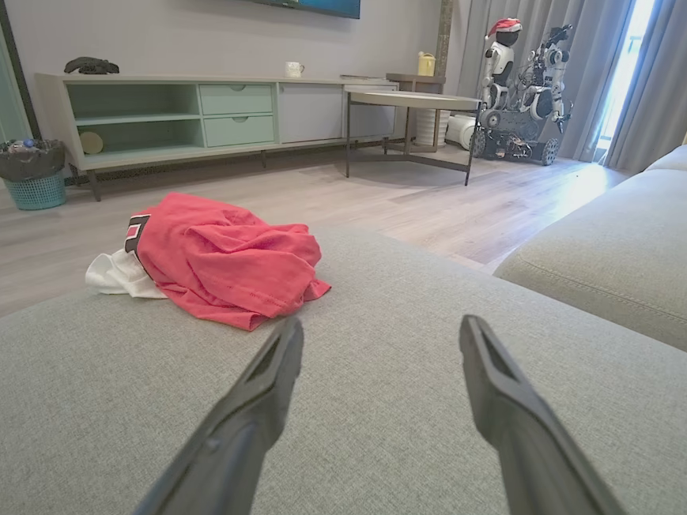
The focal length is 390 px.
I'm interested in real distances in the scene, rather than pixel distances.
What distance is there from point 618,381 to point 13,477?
40.5 centimetres

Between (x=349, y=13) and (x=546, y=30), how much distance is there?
1772 mm

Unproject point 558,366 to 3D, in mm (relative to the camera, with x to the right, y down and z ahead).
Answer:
(164, 83, 278)

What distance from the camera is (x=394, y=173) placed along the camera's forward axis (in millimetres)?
2554

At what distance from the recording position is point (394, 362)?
0.282 metres

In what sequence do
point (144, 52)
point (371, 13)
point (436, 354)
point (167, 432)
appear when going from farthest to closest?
point (371, 13) → point (144, 52) → point (436, 354) → point (167, 432)

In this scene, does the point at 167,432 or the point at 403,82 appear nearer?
the point at 167,432

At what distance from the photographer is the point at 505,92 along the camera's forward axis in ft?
11.074

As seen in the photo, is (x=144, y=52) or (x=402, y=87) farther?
(x=402, y=87)

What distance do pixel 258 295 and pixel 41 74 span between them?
77.93 inches

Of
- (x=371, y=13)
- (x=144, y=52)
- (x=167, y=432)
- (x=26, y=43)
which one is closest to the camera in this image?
(x=167, y=432)

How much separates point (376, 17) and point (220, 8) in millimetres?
1223

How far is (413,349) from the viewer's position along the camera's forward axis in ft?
0.973

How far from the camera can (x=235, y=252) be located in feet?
1.198

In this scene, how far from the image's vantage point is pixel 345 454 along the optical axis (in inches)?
8.41

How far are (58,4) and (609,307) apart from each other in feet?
7.852

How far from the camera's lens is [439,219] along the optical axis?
69.01 inches

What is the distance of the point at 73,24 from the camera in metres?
1.895

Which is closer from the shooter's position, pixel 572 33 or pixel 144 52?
pixel 144 52

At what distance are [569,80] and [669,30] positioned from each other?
2.384 feet

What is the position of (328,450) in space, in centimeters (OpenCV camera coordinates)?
(-0.9, 11.2, 21.6)

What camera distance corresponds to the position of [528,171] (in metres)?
2.798

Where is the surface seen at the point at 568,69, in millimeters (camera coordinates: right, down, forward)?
(1879, -1570, 3237)
